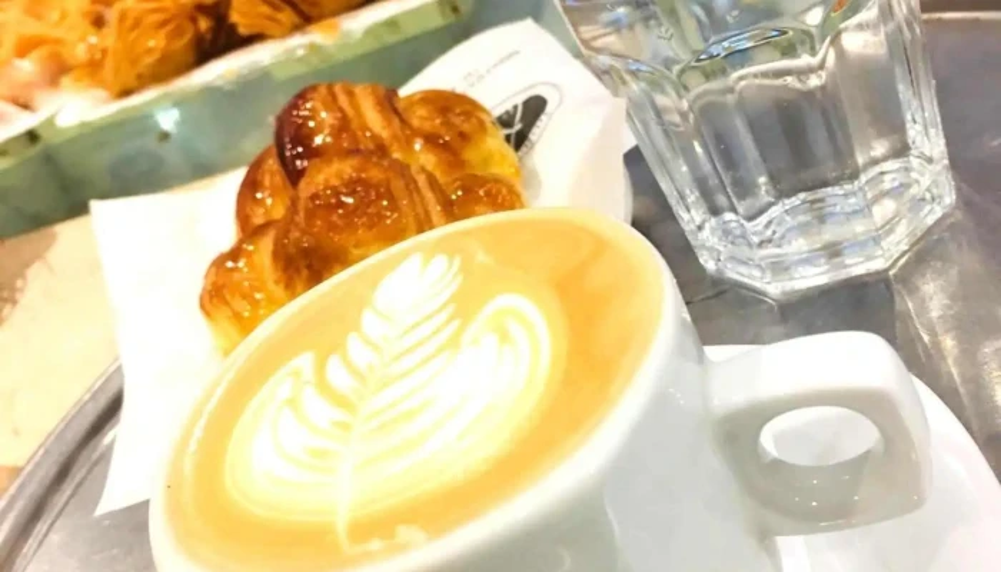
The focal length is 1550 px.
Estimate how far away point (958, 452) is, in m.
0.257
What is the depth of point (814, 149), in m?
0.322
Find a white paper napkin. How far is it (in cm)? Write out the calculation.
Position in the image: (206, 226)
Edges: (120, 346), (597, 80)
Apparent size = √((597 − 120)² + (346 − 80)²) = 546 px
True size ≈ 13.7 cm
Depth = focal length × true size ÷ apparent size = 1550 × 13.7 ÷ 546 = 38.9 cm
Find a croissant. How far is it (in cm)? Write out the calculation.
Position in the image: (352, 192)
Edges: (203, 286), (486, 112)
Apparent size = √((486 − 203)² + (286 − 112)²) = 332 px
True size ≈ 7.9 cm
Depth = focal length × true size ÷ apparent size = 1550 × 7.9 ÷ 332 = 36.9 cm
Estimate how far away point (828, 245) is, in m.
0.321
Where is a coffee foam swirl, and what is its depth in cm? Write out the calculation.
Position in the image: (393, 403)
Edges: (239, 504), (539, 309)
Apparent size = √((539 − 239)² + (504 − 309)²) = 358 px
True size ≈ 5.6 cm
Depth = focal length × true size ÷ apparent size = 1550 × 5.6 ÷ 358 = 24.2 cm
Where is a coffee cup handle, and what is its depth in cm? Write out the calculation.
Position in the image: (815, 386)
Edges: (709, 375), (927, 484)
Apparent size = √((927 − 709)² + (484 − 375)²) = 244 px
True size ≈ 3.7 cm
Depth = focal length × true size ÷ apparent size = 1550 × 3.7 ÷ 244 = 23.5 cm
